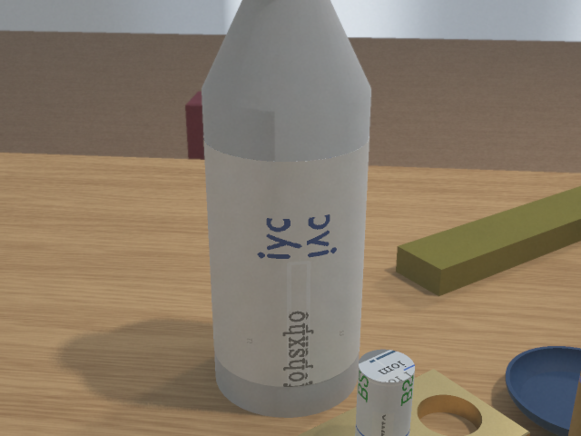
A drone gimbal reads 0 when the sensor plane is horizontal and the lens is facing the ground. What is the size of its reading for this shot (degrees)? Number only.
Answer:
66
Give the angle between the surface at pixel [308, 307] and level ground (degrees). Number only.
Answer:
90
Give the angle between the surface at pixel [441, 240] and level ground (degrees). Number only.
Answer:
0
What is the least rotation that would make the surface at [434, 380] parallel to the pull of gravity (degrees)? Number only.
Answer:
90
